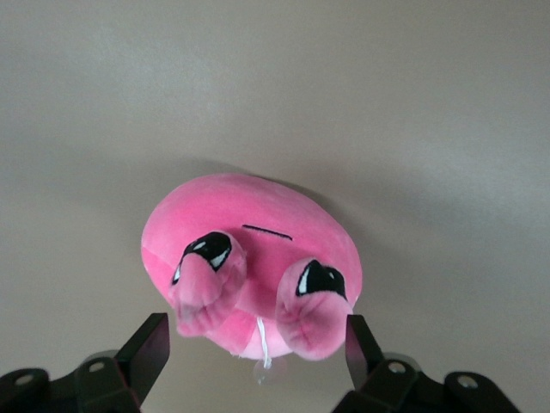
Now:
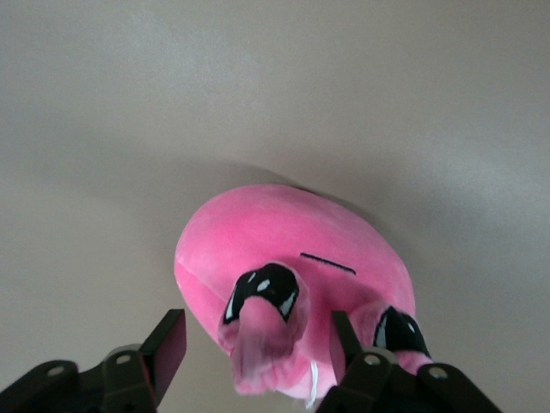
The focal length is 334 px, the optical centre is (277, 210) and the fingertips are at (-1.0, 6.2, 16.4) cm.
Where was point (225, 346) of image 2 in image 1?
[173, 302]
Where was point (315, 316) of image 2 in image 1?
[255, 276]
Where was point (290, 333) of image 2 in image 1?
[219, 281]
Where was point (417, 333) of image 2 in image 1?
[336, 279]
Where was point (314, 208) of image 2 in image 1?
[257, 188]
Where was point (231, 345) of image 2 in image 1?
[176, 299]
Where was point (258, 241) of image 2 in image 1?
[206, 218]
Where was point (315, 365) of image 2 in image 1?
[261, 321]
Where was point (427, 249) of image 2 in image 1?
[378, 224]
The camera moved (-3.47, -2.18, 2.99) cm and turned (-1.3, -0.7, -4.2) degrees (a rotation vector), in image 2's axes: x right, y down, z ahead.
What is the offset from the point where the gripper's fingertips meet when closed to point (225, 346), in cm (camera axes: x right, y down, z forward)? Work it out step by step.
Same point in image 1: (173, 302)
Lens distortion: small
Corrected for the turn = (173, 302) rotated by (1.3, 0.7, 4.2) degrees = (172, 286)
Disparity in y = 286 − 346 = -60 px
Pixels from centre = 286 − 210 = 76 px
Depth = (focal length × move down − pixels from centre × move ahead) / disparity = (334 × (-2.18) − 76 × 2.99) / (-60) = (-728.12 − 227.24) / (-60) = -955.36 / (-60) = 15.9 cm
Right of the camera = (x − centre x) × depth / focal length = (225 − 277) × 15.9 / 334 = -2.5 cm
Down from the camera = (y − centre y) × depth / focal length = (346 − 210) × 15.9 / 334 = 6.5 cm
From the fingertips = (right, down, depth) − fingertips = (-2.5, 6.5, 15.9) − (-1.0, 6.2, 16.4) = (-1.5, 0.3, -0.5) cm
Between the fingers? yes
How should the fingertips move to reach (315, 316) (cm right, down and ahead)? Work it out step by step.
Same point in image 1: (255, 276)
Lens distortion: small
Corrected for the turn = (255, 276) rotated by (1.3, 0.7, 4.2) degrees = (255, 266)
Disparity in x = 255 − 315 = -60 px
Pixels from centre = 255 − 277 = -22 px
Depth = (focal length × move right − pixels from centre × move ahead) / disparity = (334 × (-3.47) − (-22) × 2.99) / (-60) = (-1158.98 − (-65.78)) / (-60) = -1093.2 / (-60) = 18.2 cm
Right of the camera = (x − centre x) × depth / focal length = (315 − 277) × 18.2 / 334 = 2.1 cm
Down from the camera = (y − centre y) × depth / focal length = (316 − 210) × 18.2 / 334 = 5.8 cm
From the fingertips = (right, down, depth) − fingertips = (2.1, 5.8, 18.2) − (-1.0, 6.2, 16.4) = (3.1, -0.4, 1.8) cm
Between the fingers? no
